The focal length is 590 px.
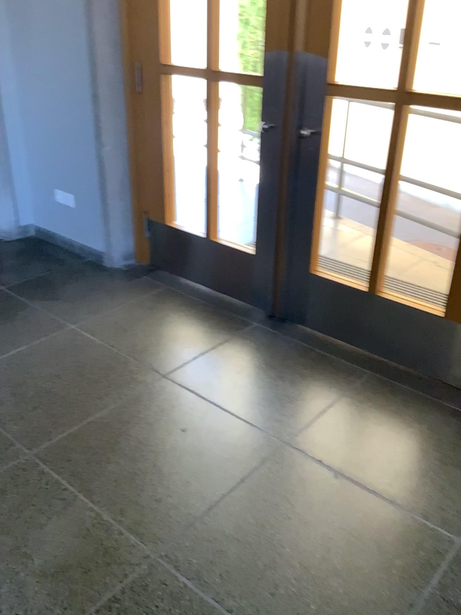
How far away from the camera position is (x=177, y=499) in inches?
80.0

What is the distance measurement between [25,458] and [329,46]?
2.08 m

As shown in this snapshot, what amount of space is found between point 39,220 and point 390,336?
2615 mm

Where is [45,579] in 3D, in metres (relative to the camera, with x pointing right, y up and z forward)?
(-0.54, -0.79, 1.75)

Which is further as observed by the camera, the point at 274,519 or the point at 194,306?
the point at 194,306

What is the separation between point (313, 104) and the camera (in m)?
2.62

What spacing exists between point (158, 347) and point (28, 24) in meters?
2.17

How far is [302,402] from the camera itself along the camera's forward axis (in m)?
2.54

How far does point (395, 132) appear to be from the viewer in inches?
94.8

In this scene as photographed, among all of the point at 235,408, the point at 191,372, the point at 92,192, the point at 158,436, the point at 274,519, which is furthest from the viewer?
the point at 92,192

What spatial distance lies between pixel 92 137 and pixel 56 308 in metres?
1.02

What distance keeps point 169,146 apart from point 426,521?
7.67ft

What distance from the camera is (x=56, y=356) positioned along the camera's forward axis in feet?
9.27

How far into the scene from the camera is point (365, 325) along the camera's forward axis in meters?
2.85

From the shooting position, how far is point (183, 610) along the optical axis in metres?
1.67

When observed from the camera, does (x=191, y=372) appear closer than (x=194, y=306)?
Yes

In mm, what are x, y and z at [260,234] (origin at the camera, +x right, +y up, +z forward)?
(158, 383, 3079)

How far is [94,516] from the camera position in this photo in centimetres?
196

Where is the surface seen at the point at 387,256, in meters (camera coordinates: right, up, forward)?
(1.04, 0.34, 3.86)

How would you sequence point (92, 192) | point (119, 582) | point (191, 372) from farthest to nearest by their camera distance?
point (92, 192) > point (191, 372) > point (119, 582)

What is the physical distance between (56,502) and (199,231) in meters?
1.81

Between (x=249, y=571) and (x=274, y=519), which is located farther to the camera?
(x=274, y=519)

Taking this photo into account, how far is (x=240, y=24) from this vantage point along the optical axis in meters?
2.72
